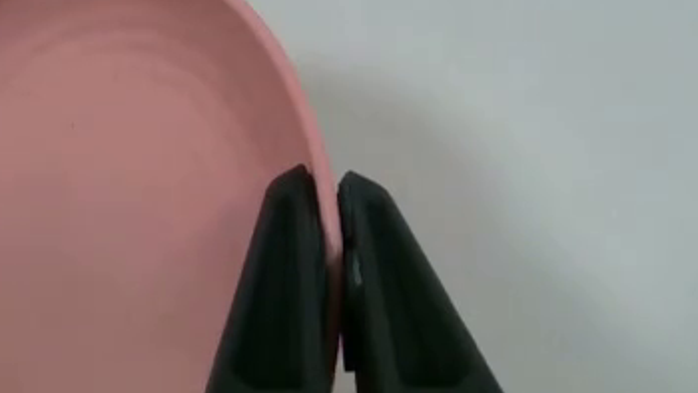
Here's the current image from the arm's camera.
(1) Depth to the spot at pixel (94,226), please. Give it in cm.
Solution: 15.7
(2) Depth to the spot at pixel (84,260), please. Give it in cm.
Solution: 15.7
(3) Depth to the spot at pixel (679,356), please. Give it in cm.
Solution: 16.6
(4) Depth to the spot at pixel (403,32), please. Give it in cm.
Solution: 22.1
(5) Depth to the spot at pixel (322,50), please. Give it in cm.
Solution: 21.9
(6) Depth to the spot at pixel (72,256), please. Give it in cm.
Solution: 15.8
